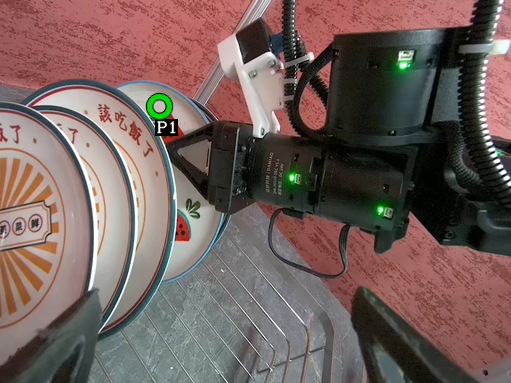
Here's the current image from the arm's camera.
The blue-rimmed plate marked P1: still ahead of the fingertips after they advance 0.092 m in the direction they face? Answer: Yes
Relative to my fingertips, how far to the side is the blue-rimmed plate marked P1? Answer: Left: 0.070 m
